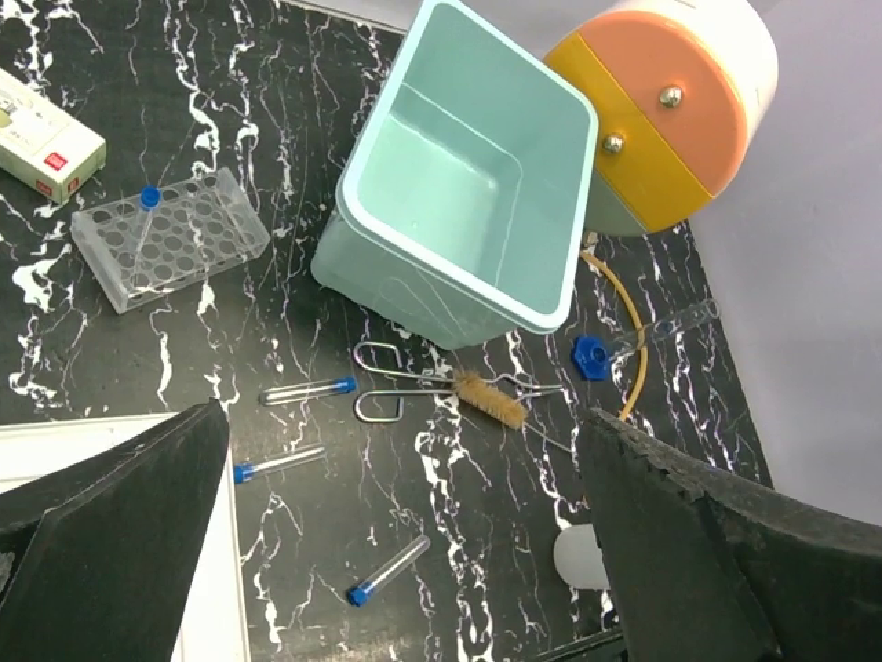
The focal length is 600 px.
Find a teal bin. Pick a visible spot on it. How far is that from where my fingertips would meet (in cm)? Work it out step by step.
Where the fingertips would meet: at (397, 408), depth ≈ 14.9 cm
Teal bin: at (480, 258), depth ≈ 65.1 cm
Ahead = object depth − fingertip depth = 65.1 − 14.9 = 50.2 cm
Right of the fingertips ≈ 8.2 cm
Down from the fingertips ≈ -10.3 cm
Distance = √(ahead² + right² + down²) = √(50.2² + 8.2² + (-10.3)²) = 51.9 cm
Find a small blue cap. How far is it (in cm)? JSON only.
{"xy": [152, 196], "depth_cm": 42.1}
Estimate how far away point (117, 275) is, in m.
0.441
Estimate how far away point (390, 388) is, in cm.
56.0
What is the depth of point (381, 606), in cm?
48.9
